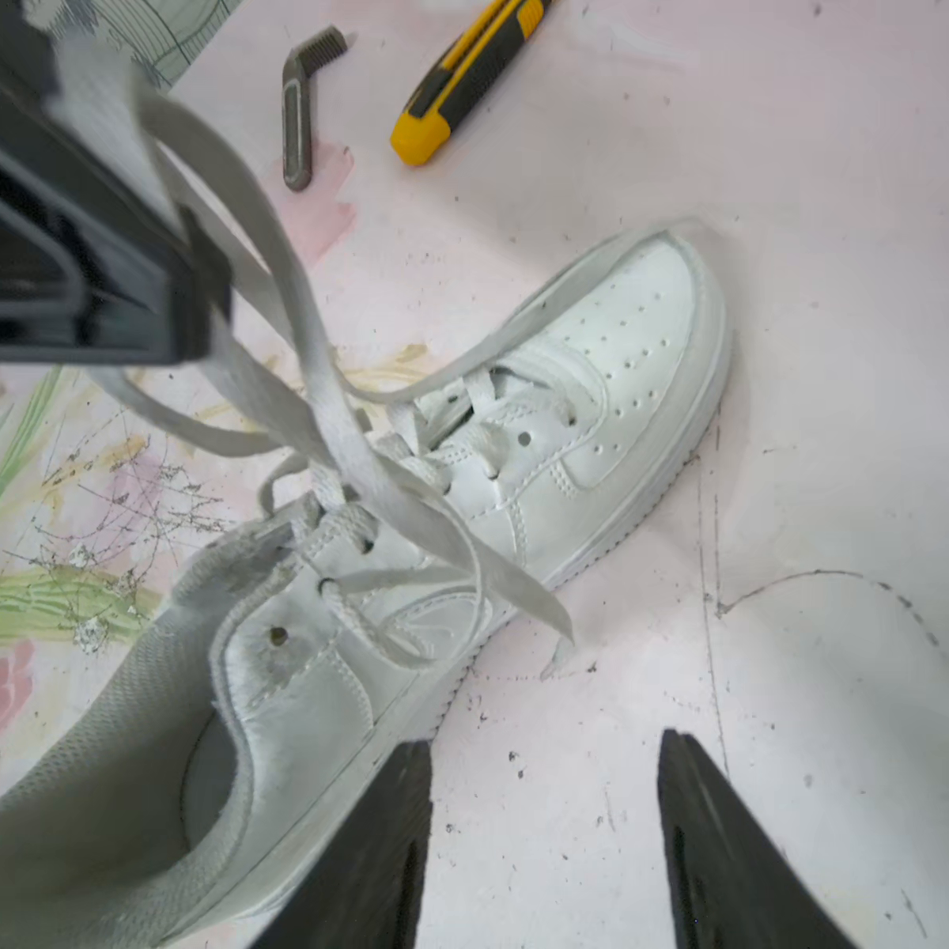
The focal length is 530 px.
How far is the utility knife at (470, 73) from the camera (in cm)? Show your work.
Physical span ≈ 3.3 cm
Opposite edges: (445, 52), (489, 90)
Span in the image = √((489 − 445)² + (90 − 52)²) = 58 px
Depth = focal length × physical span / span in the image = 530 × 3.3 / 58 = 30.2 cm
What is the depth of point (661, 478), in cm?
19.4
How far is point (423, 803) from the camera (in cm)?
9.0
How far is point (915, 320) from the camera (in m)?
0.20
